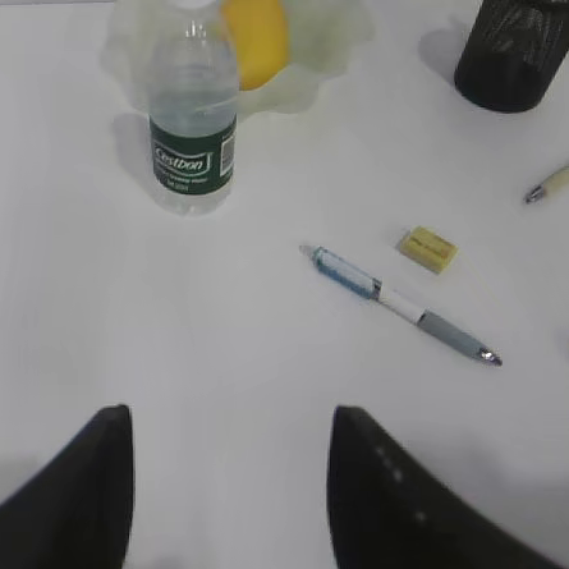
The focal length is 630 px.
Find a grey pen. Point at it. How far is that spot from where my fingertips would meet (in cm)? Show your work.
Where the fingertips would meet: at (228, 448), depth ≈ 12.0 cm
Grey pen: at (327, 262), depth ≈ 43.8 cm
Ahead = object depth - fingertip depth = 43.8 - 12.0 = 31.8 cm
Right of the fingertips ≈ 7.5 cm
Down from the fingertips ≈ -4.6 cm
Total distance = √(ahead² + right² + down²) = √(31.8² + 7.5² + (-4.6)²) = 33.0 cm
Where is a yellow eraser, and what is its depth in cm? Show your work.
Location: (434, 252)
Opposite edges: (406, 236), (449, 262)
Size in pixels = √((449 - 406)² + (262 - 236)²) = 50 px
Actual size ≈ 3.4 cm
Depth = focal length · actual size / size in pixels = 630 · 3.4 / 50 = 42.8 cm
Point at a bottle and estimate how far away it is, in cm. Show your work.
Location: (194, 73)
Opposite edges: (148, 107), (237, 107)
Size in pixels = 237 - 148 = 89 px
Actual size ≈ 5.6 cm
Depth = focal length · actual size / size in pixels = 630 · 5.6 / 89 = 39.6 cm
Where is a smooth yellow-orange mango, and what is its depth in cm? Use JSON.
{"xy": [257, 22], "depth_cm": 51.8}
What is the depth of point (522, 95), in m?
0.530
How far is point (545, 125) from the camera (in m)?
0.536
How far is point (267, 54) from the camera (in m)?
0.510
